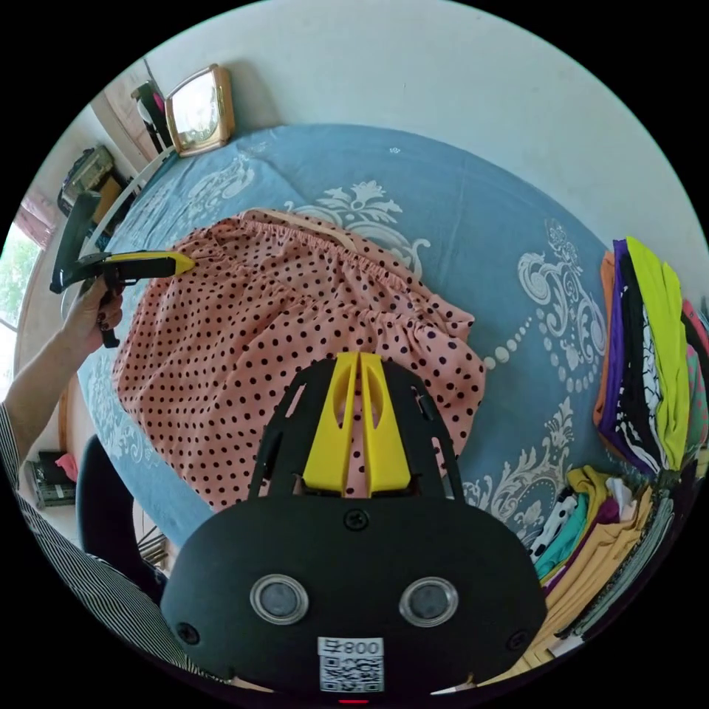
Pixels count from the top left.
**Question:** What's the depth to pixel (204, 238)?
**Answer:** Around 10.7 inches.

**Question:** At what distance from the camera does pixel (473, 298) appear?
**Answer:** Around 10.2 inches.

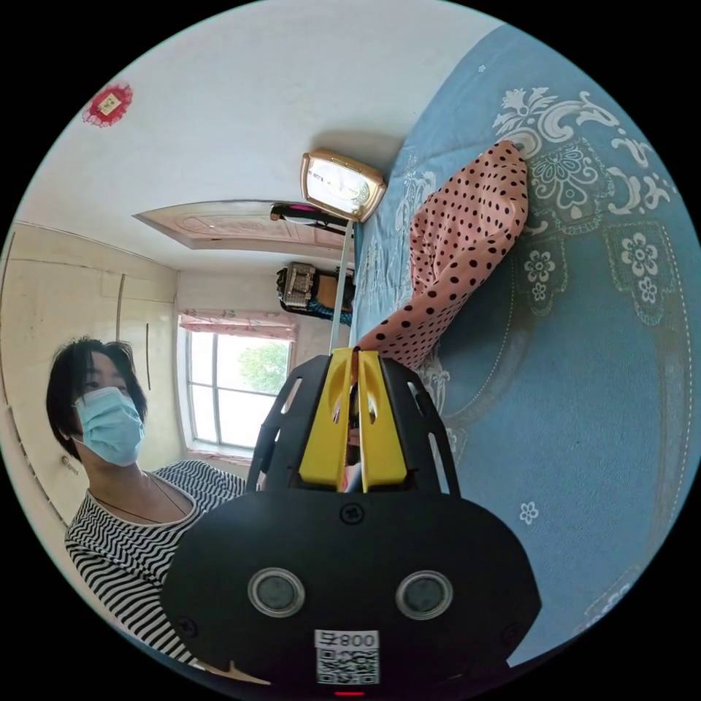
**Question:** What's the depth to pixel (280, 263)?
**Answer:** Around 103.1 inches.

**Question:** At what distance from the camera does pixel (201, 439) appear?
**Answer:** Around 152.8 inches.

